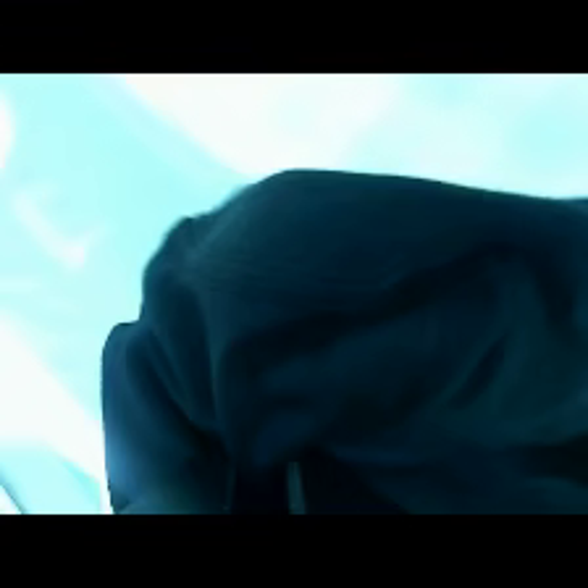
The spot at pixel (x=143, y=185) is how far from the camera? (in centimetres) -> The spot at pixel (x=143, y=185) sits about 49 centimetres away.
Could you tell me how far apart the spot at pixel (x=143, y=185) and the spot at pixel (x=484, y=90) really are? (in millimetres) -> 261 millimetres or so.
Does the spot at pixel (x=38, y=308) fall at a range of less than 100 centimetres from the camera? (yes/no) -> yes
